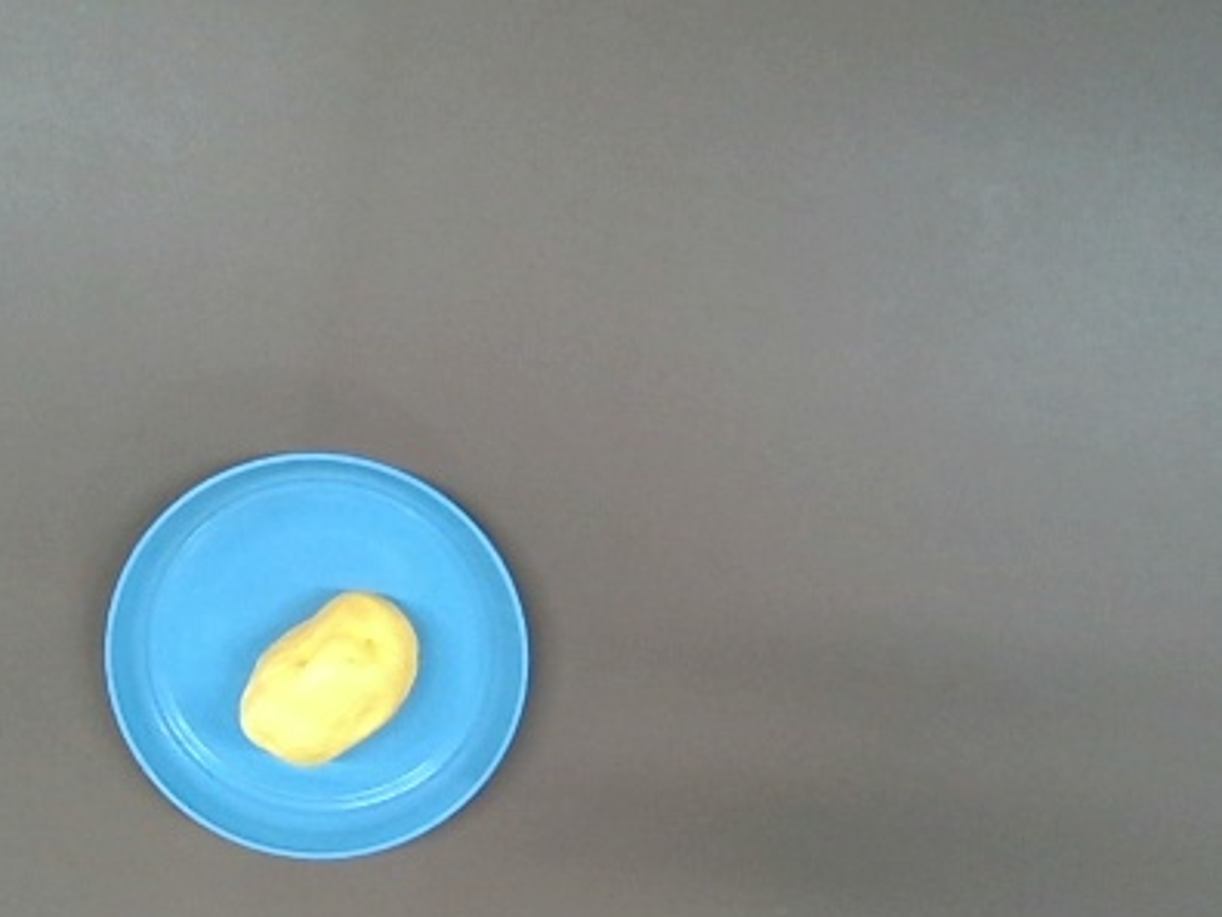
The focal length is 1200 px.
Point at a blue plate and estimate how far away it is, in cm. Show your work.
Location: (270, 535)
Opposite edges: (106, 656), (526, 656)
Size in the image = 526 - 106 = 420 px
Actual size ≈ 20.0 cm
Distance = focal length × actual size / size in the image = 1200 × 20.0 / 420 = 57.1 cm
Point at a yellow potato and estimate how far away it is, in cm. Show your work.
Location: (337, 674)
Opposite edges: (253, 739), (410, 624)
Size in the image = √((410 - 253)² + (739 - 624)²) = 195 px
Actual size ≈ 9.0 cm
Distance = focal length × actual size / size in the image = 1200 × 9.0 / 195 = 55.4 cm
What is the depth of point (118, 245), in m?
0.54
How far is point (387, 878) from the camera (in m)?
0.61
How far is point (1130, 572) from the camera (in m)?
0.58
